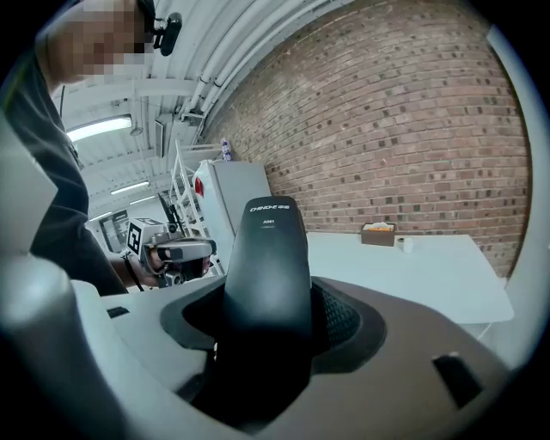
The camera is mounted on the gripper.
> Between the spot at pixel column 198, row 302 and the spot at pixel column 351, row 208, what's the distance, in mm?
About 1009 mm, straight-line.
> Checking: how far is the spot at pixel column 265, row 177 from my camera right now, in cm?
Close to 121.2 cm.
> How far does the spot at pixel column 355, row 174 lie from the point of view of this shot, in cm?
I'd estimate 76.6 cm.
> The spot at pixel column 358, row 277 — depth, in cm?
Somewhere near 49.7 cm.
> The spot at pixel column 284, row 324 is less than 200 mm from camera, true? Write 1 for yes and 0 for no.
1
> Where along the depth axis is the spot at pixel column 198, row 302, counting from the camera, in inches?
2.4 in or so.
